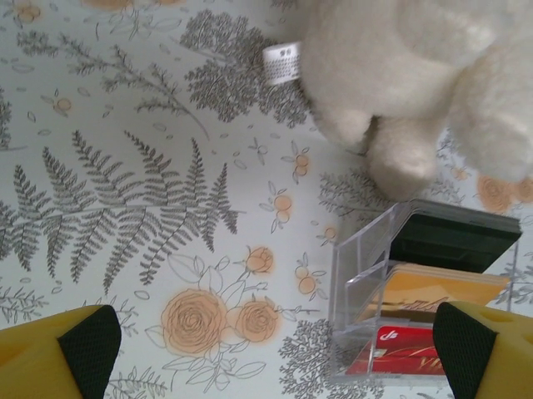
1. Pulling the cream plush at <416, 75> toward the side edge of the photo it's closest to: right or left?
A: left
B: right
B: right
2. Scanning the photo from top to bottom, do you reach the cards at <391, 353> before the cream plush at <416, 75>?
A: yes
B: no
B: no
